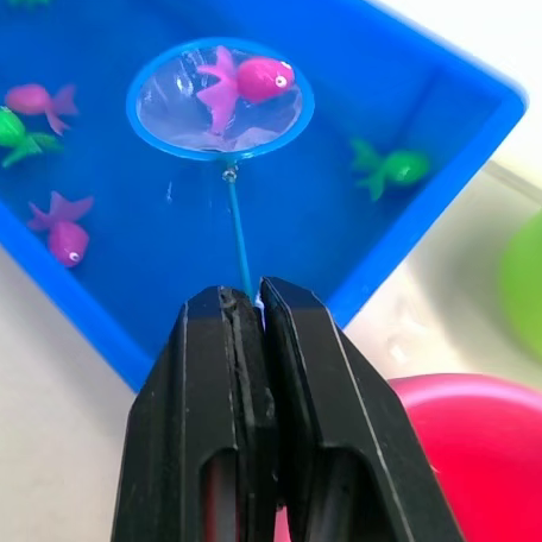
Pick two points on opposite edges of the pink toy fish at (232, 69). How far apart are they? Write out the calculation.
Actual size: about 2.8 cm
Endpoints: (218, 47), (254, 102)
Size in the image = sqrt((254 - 218)^2 + (102 - 47)^2) = 66 px
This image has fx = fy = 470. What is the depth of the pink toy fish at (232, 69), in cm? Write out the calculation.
Depth = focal length * actual size / size in the image = 470 * 2.8 / 66 = 19.9 cm
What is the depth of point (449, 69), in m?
0.21
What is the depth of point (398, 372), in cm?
21.6
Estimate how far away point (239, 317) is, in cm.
7.5
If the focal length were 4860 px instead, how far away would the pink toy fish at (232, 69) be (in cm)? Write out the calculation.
Depth = focal length * actual size / size in the image = 4860 * 2.8 / 66 = 206.2 cm
